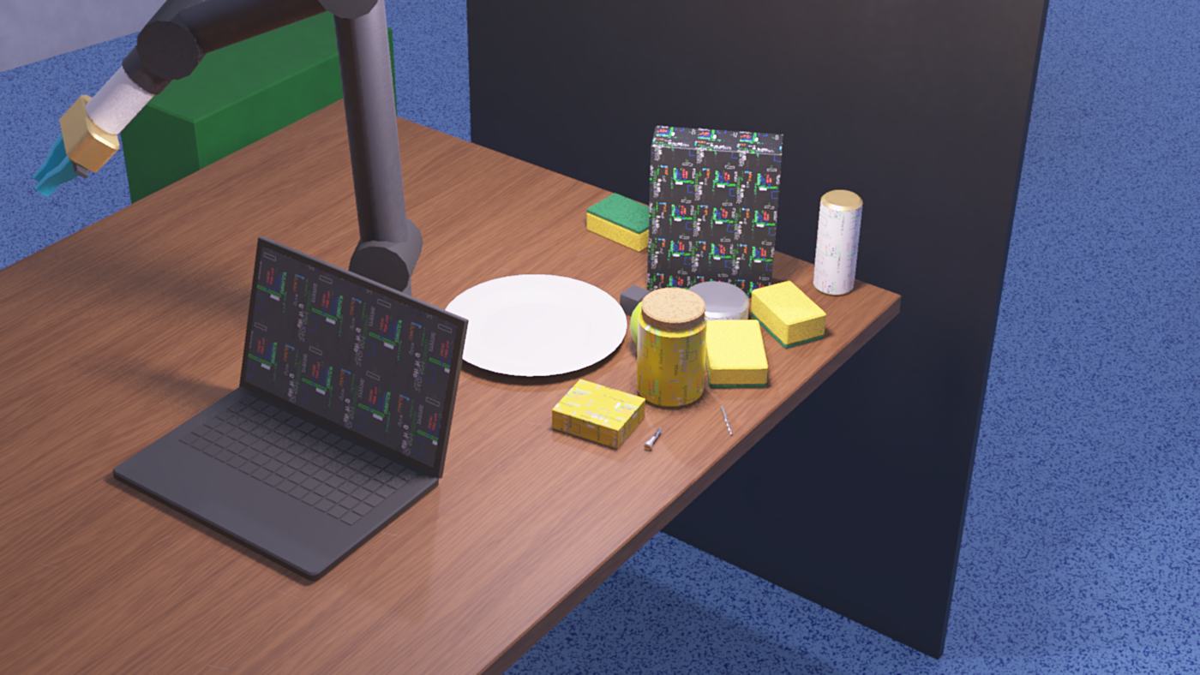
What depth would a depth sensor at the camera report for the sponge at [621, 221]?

Depth: 2.4 m.

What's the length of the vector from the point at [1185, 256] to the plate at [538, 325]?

The distance is about 2.5 m.

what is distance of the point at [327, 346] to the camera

Roughly 2.0 m.

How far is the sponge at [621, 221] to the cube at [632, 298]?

roughly 0.2 m

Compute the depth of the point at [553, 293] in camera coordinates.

The depth is 2.3 m.

